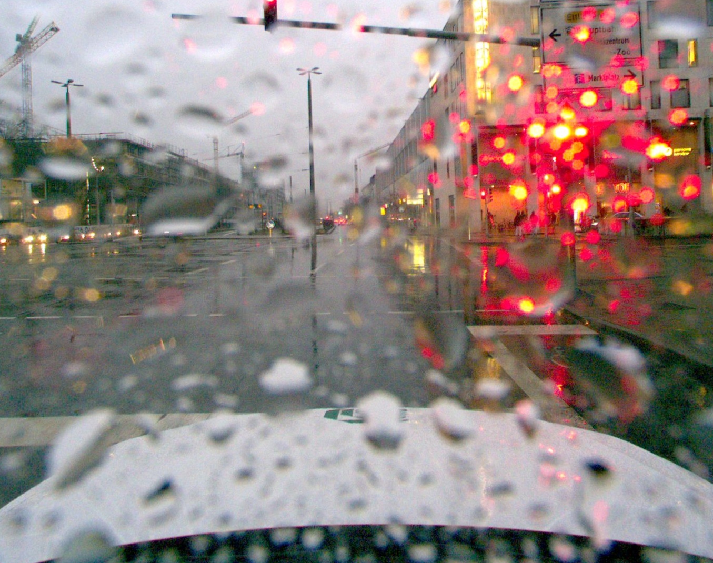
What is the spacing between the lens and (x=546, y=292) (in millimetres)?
9764

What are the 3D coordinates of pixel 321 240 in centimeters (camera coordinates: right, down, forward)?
(-356, -431, 5279)

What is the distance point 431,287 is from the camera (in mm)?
56629

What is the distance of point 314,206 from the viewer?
4545 centimetres

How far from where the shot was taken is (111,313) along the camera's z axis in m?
8.38

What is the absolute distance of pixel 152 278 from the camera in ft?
42.5

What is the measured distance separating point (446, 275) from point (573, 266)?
4277cm

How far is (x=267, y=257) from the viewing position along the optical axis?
3965 centimetres

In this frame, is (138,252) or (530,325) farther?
(138,252)

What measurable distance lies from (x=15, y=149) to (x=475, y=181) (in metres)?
70.1

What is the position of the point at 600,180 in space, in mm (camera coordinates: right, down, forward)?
(23152, -9552, 47371)

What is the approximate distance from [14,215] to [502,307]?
77.9m

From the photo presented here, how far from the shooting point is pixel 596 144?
142ft

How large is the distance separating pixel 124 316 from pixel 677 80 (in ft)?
36.1

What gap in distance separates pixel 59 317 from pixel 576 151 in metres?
47.9

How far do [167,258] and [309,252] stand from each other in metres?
18.1

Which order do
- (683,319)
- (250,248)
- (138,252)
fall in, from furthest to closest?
(138,252) > (250,248) > (683,319)

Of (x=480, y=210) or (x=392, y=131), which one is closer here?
(x=480, y=210)

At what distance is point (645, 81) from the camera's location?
9.95 metres

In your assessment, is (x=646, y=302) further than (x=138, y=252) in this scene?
No

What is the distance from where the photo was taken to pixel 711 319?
6708mm

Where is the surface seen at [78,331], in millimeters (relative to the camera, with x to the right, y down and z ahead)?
(-3842, 646, 7253)

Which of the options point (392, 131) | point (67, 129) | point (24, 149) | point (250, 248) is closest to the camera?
point (250, 248)
